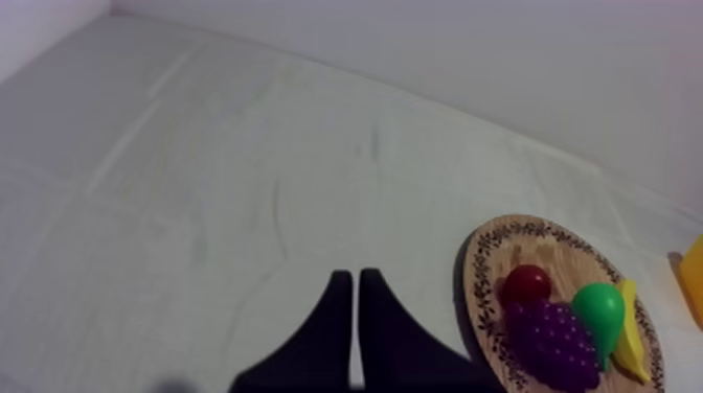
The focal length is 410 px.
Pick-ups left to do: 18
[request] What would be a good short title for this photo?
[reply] Fruit on a decorated wooden board
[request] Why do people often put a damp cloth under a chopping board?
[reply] It keeps the chopping board from sliding around while they cut.
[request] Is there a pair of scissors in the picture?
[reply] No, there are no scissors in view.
[request] Would the pear at (599, 310) be farther from the viewpoint than the point at (247, 124)? Return JSON.
[reply] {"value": false}
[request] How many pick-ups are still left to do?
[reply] 18 pick-ups
[request] How far back from the lens is the board at (493, 261)? I need it in centimetres. A rough figure will do. Return JSON.
[reply] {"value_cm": 41}
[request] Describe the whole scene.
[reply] A pale surface fills most of the view, with a plain wall behind it and a dark gripper at the bottom edge. On the right, a round wooden board with a patterned rim holds purple grapes and red, green and yellow fruit. Part of a yellow-orange object shows at the right edge.
[request] How far is the board at (493, 261) from the pear at (599, 310)? I need it in centimetres. A rough figure will do. Return JSON.
[reply] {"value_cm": 13}
